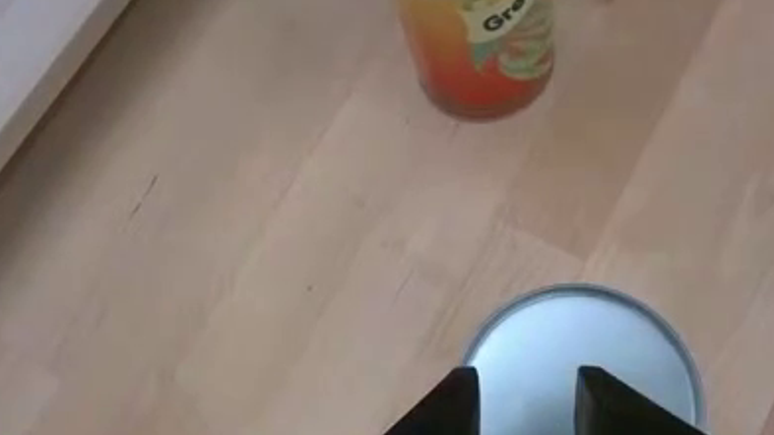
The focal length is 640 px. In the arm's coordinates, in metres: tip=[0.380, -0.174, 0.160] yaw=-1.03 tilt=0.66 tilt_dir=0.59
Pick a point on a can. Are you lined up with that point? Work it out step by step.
Can: pixel (532, 392)
Where the gripper would land if it went straight down: (514, 423)
Gap right in the image ~ 0.005 m
Gap up in the image ~ 0.008 m
Image right, in the arm's axes = (cos(yaw), sin(yaw)) = (cos(-1.03), sin(-1.03)) = (0.515, -0.857)
Image up, in the arm's axes = (-sin(yaw), cos(yaw)) = (0.857, 0.515)
Move = gap right * image right + gap up * image up = 0.005 * (0.515, -0.857) + 0.008 * (0.857, 0.515) = (0.009, 0.000) m
Goal = tip + move = (0.380, -0.174) + (0.009, 0.000) = (0.389, -0.174) m
Distance to move = sqrt(0.009**2 + 0.000**2) = 0.009 m
Lined up (within 0.02 m)? 0.009 < 0.02, so yes
